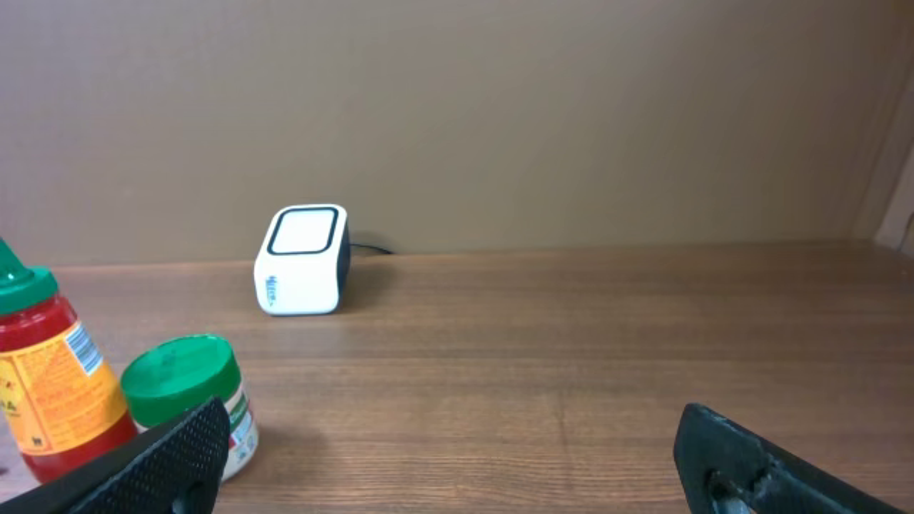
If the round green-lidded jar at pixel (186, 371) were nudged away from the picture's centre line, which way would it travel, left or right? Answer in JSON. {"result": "left"}
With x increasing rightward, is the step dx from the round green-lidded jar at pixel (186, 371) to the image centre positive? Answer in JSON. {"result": "yes"}
